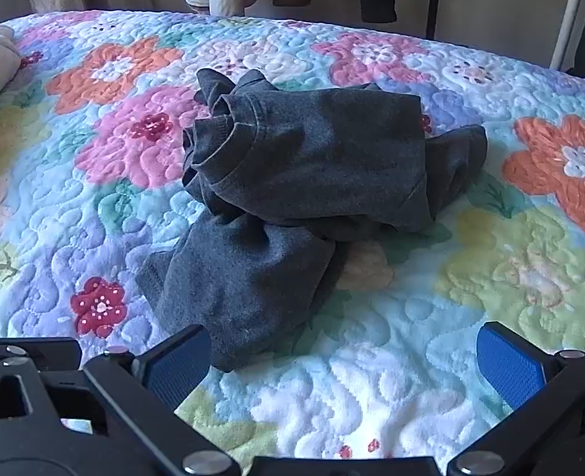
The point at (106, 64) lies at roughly 22.3 inches from the camera.
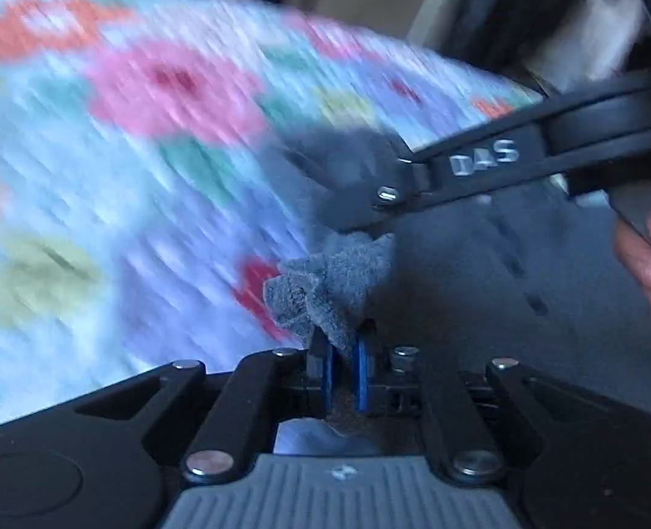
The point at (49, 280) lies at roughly 7.2 inches from the camera.
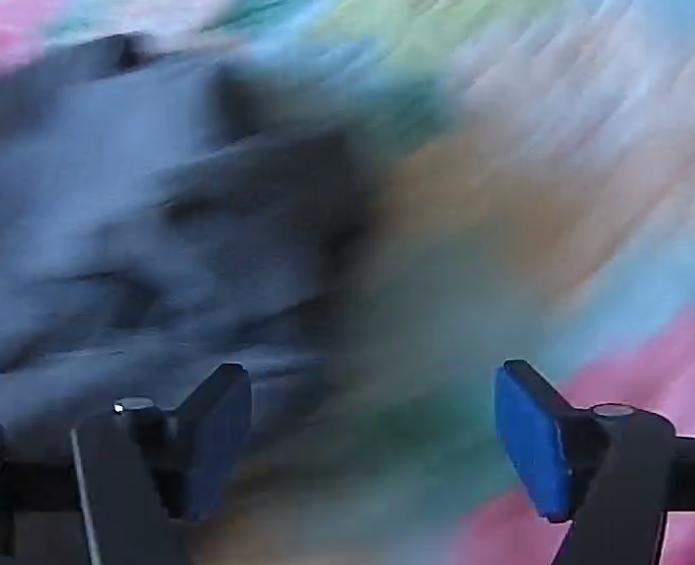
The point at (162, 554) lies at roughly 2.5 inches from the camera.
